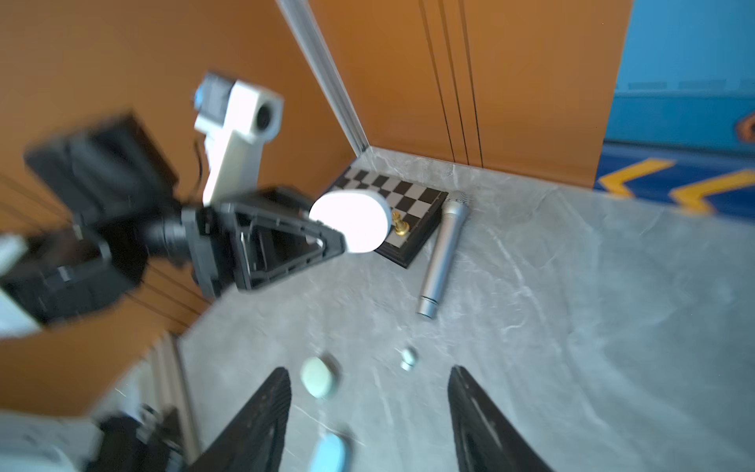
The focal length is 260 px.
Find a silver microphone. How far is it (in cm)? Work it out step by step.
Position in the image: (457, 200)
Endpoints: (420, 314), (461, 192)
Apparent size = √((461 − 420)² + (314 − 192)²) = 129 px
Real size ≈ 22.9 cm
Depth = focal length × real size ÷ apparent size = 260 × 22.9 ÷ 129 = 46.2 cm
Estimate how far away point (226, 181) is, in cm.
19.7
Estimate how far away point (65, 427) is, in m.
0.345
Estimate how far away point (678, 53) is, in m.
0.289
